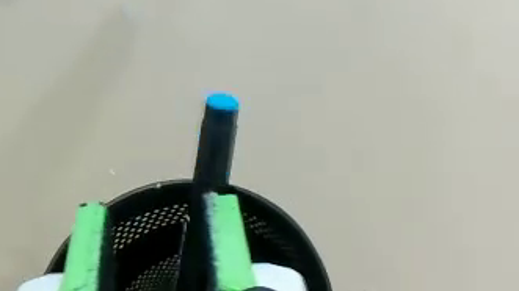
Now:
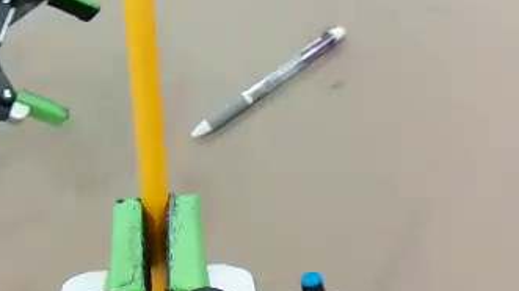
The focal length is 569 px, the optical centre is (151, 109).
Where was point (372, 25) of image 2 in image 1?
out of view
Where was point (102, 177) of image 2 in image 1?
out of view
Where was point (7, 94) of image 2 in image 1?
out of view
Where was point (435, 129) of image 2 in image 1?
[421, 60]
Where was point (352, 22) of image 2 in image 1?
out of view
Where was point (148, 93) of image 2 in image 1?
moved
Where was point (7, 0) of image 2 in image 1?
out of view
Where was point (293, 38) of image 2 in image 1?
out of view
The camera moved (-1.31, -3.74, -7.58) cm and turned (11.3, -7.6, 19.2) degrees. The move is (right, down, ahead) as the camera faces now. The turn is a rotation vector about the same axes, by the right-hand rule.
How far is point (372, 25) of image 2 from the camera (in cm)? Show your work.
Match in image 1: out of view, so can't triangulate
Depth by eye ≈ 41.0 cm
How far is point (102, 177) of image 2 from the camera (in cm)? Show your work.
Match in image 1: out of view, so can't triangulate
Depth by eye ≈ 46.8 cm
